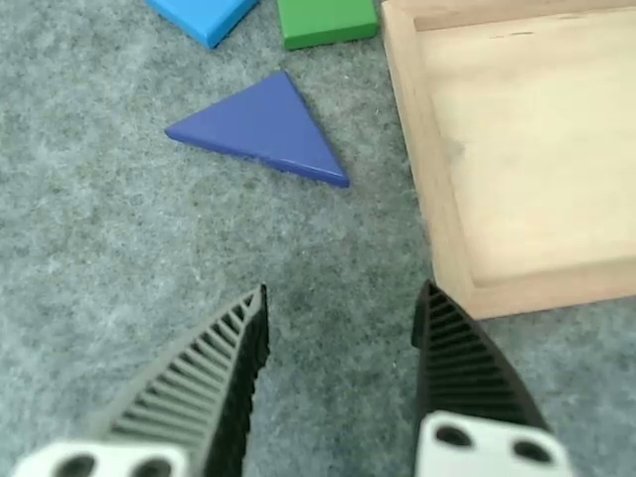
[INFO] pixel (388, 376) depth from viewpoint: 0.114 m
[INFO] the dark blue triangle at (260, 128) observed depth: 0.128 m
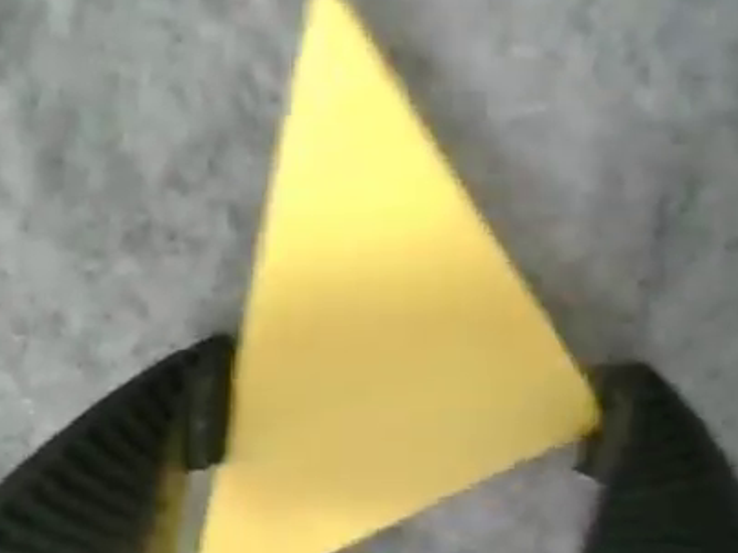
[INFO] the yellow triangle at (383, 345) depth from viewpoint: 0.110 m
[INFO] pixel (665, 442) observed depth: 0.106 m
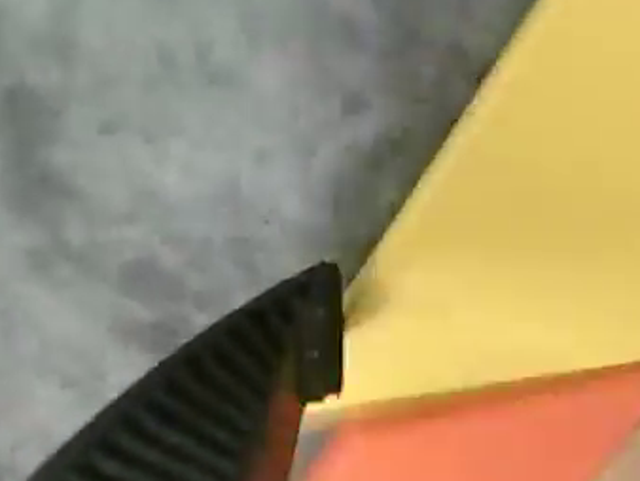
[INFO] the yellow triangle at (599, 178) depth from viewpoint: 0.109 m
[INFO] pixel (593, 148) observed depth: 0.107 m
